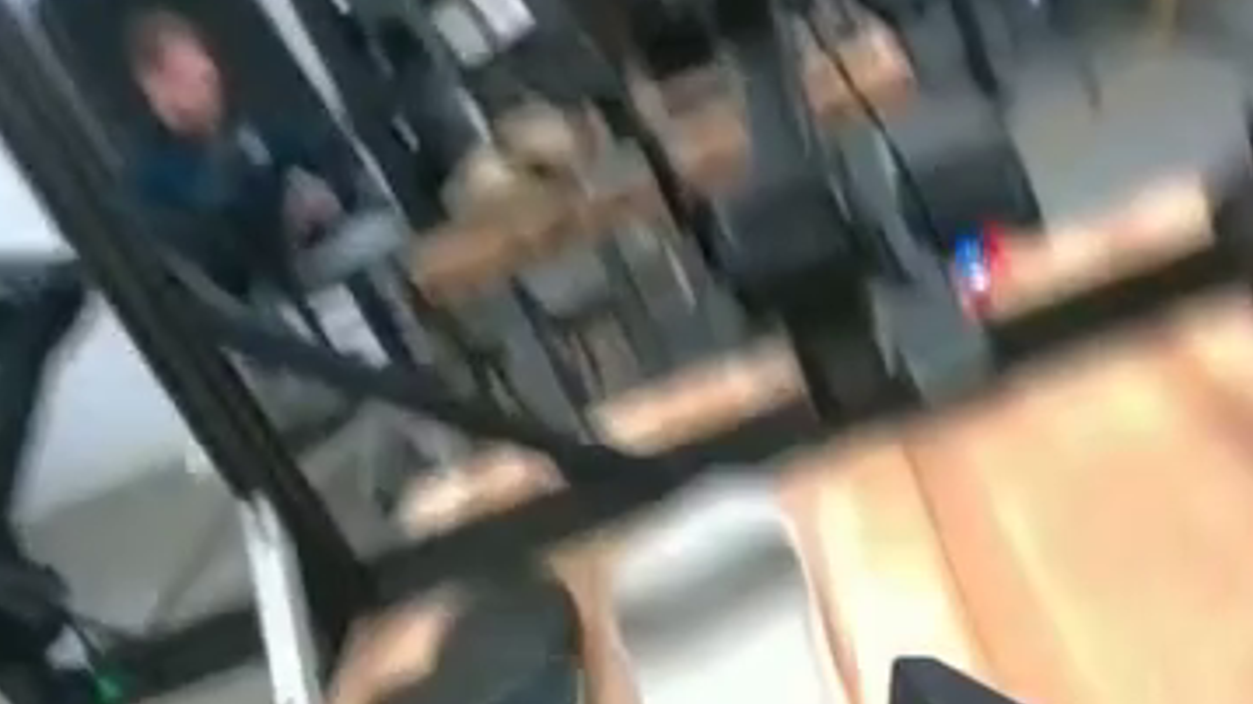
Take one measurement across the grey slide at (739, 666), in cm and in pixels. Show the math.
Actual span ≈ 8.8 cm
Endpoints: (641, 700), (823, 637)
Span in pixels = √((823 − 641)² + (700 − 637)²) = 193 px
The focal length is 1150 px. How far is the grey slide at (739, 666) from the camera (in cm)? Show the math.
Depth = focal length × actual span ÷ span in pixels = 1150 × 8.8 ÷ 193 = 52.4 cm
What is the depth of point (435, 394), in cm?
69.2
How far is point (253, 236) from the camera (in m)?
1.837
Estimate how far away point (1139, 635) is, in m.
0.462
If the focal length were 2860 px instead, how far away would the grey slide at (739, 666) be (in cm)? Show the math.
Depth = focal length × actual span ÷ span in pixels = 2860 × 8.8 ÷ 193 = 130.4 cm
